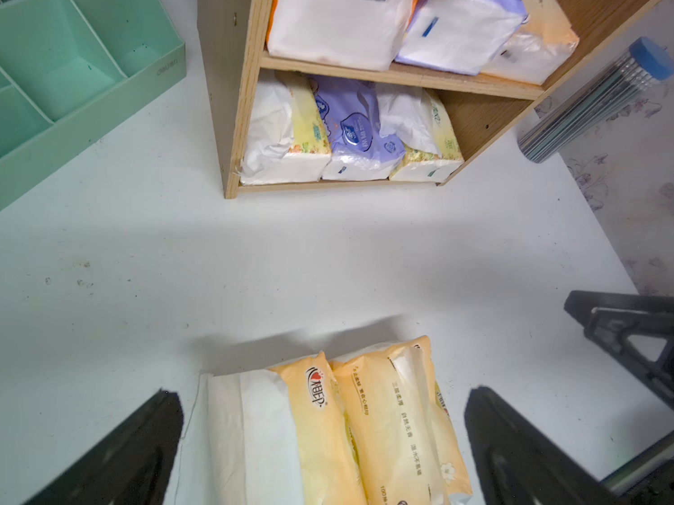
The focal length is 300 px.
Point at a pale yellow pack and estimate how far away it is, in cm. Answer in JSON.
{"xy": [329, 466], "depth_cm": 21.5}
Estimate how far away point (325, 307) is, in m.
0.324
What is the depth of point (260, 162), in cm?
27.0
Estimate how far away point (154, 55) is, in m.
0.373
